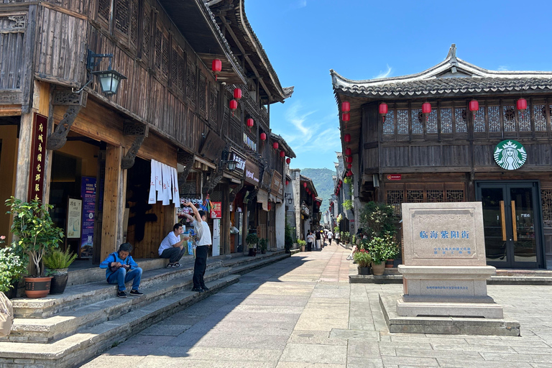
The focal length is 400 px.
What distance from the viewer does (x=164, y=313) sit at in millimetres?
6902

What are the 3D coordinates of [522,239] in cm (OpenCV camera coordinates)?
(764, 173, 1227)

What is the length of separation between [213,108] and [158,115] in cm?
434

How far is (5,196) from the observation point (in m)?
7.98

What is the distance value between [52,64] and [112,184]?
9.25 ft

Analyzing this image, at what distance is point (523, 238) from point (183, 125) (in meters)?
10.8

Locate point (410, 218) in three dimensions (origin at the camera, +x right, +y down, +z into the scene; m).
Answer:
(2.26, 0.57, 6.64)

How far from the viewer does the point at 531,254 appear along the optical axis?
12227mm

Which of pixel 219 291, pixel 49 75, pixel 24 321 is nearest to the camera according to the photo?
pixel 24 321

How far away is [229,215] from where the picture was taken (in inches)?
653

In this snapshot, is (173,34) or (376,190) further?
(376,190)

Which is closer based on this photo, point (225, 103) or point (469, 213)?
point (469, 213)

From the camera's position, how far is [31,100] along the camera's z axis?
5586mm

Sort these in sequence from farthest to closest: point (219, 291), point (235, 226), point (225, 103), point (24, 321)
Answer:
point (235, 226) > point (225, 103) > point (219, 291) > point (24, 321)

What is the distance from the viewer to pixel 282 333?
5977mm

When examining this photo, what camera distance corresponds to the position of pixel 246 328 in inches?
246

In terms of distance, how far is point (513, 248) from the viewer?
1223 cm

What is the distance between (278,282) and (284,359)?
6.79m

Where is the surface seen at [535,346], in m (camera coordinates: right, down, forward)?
(3.46, 2.16, 5.27)

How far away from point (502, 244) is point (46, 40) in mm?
12881

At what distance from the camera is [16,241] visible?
520 centimetres

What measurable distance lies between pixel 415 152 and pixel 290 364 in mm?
9518
